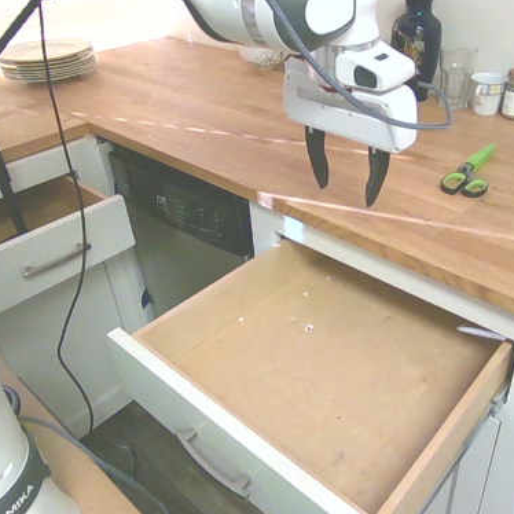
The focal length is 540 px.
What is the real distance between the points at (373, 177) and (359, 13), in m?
0.204
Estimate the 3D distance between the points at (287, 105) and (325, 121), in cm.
6.8
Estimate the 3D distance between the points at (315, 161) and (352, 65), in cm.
18.3
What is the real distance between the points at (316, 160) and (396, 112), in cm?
17.6
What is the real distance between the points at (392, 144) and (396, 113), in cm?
4.3
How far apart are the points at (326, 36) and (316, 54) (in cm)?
8.2
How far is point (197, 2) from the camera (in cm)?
57.1
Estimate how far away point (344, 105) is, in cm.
66.8
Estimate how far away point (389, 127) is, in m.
0.632
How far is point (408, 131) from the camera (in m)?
0.636
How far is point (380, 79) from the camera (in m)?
0.594
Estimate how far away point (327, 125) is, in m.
0.700
